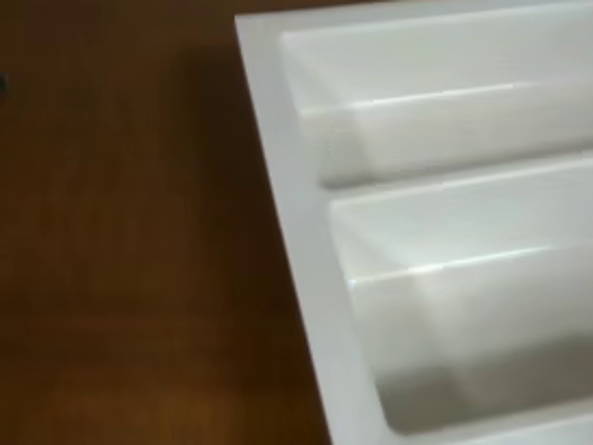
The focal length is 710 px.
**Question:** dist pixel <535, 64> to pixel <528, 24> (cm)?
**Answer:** about 2.7cm

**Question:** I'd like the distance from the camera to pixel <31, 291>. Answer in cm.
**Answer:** about 30.6cm

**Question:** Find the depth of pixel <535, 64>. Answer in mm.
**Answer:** about 376mm

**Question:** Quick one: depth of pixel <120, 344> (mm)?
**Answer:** about 291mm

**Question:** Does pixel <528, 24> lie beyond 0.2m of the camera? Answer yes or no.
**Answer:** yes

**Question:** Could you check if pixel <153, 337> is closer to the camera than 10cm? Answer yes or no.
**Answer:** no

